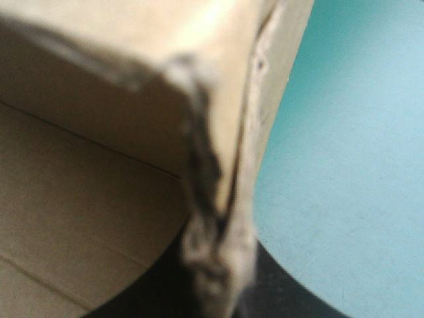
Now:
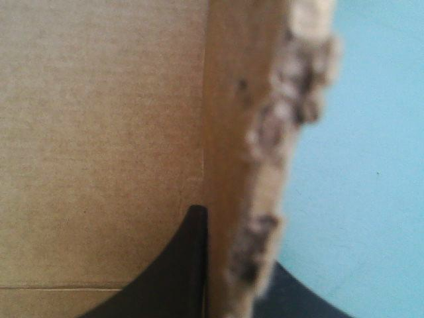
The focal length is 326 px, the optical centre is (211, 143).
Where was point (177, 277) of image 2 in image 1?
on the gripper
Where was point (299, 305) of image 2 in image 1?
on the gripper
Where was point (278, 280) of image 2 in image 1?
on the gripper
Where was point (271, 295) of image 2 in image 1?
on the gripper
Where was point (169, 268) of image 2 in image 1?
on the gripper
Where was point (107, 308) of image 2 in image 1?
on the gripper
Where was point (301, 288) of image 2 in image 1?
on the gripper
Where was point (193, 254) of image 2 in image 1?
on the gripper
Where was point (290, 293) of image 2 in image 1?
on the gripper
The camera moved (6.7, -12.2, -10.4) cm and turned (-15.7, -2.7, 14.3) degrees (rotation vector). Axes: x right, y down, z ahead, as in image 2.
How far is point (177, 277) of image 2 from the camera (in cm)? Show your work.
In image 1: it moves with the camera, so can't triangulate
Depth ≈ 7.4 cm
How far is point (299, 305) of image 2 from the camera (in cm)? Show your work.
In image 1: it moves with the camera, so can't triangulate
Depth ≈ 6.4 cm
